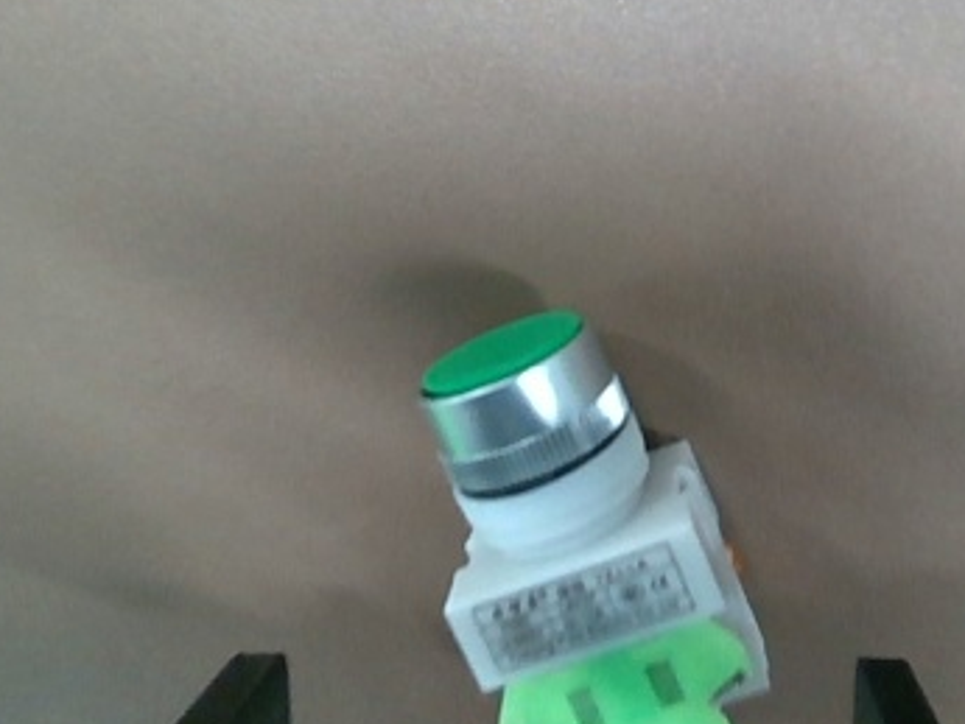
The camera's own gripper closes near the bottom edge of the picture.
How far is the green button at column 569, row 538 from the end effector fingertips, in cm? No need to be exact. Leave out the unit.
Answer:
3
